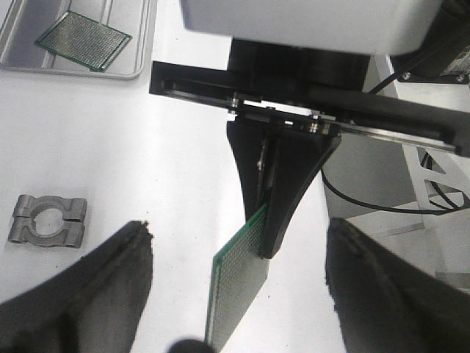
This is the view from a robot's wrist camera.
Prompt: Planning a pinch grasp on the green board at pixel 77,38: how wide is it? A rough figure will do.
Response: Maybe 80 millimetres.

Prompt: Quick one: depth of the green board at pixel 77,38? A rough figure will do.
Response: About 395 millimetres.

